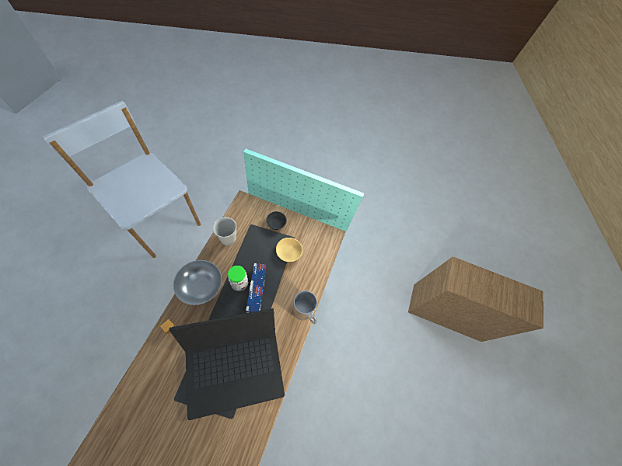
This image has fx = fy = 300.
Where along the depth axis is the bowl at (x=276, y=220), counting from the camera, in metres? -> 1.31
Checking: how far is the jar at (x=238, y=278) from my camera right now, in metres? -> 1.06
Relative to the camera, is the box at (x=256, y=288) farther off than the surface at (x=93, y=223)? Reply YES or NO. -> NO
Quick one: the surface at (x=188, y=358) or the cup at (x=225, y=230), which is farther out from the camera? -> cup at (x=225, y=230)
Between the surface at (x=193, y=370) and the surface at (x=295, y=243), which is further from where the shot was taken? -> surface at (x=295, y=243)
Given the surface at (x=326, y=318) and the surface at (x=127, y=454), return the one closer to the camera. -> surface at (x=127, y=454)
How far off is the surface at (x=394, y=316) from whoever took this picture, in metres? -> 2.12
Please give distance of the surface at (x=127, y=454) from the surface at (x=93, y=223). (in metres) -> 1.81
